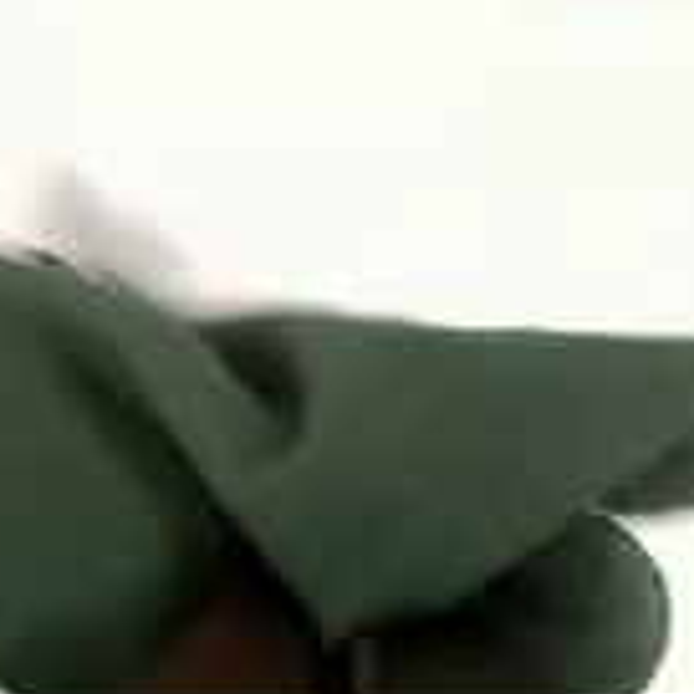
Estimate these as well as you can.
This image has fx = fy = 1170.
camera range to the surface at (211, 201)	63.1 centimetres.
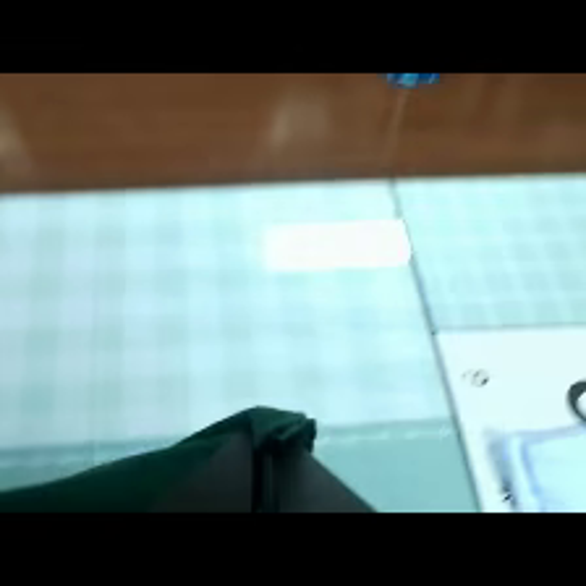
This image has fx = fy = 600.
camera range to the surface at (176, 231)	82.9 centimetres.
